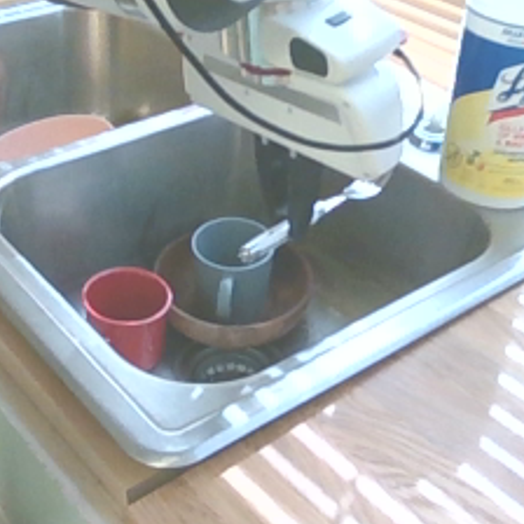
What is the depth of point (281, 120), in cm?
67.1
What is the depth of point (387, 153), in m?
0.62
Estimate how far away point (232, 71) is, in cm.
69.1
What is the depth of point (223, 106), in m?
0.72
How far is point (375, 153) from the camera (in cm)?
61.5
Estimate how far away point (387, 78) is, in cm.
60.6
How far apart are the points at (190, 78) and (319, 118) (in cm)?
14.0
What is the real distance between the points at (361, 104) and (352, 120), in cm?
1.4
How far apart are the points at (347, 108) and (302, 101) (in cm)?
5.4
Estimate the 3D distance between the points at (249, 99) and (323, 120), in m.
0.08
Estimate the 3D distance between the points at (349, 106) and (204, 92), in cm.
16.5
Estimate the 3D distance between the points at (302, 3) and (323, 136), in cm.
9.5
